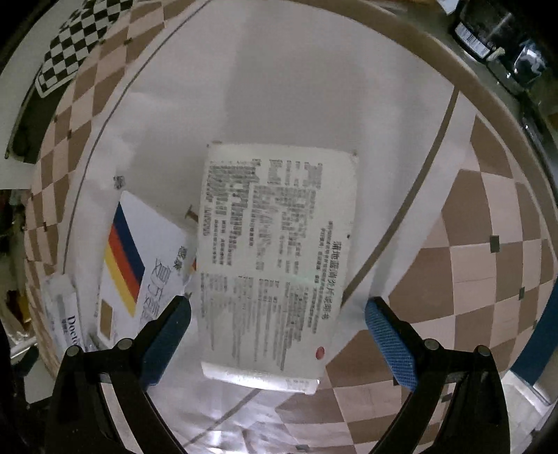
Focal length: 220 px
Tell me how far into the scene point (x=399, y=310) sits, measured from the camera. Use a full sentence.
From the lens, point (x=399, y=310) is about 12.3 cm away.

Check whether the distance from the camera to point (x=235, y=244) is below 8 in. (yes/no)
Yes

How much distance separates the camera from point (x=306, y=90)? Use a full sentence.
Looking through the camera, point (x=306, y=90) is about 11.7 cm away.

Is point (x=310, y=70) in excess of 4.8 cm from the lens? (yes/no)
Yes

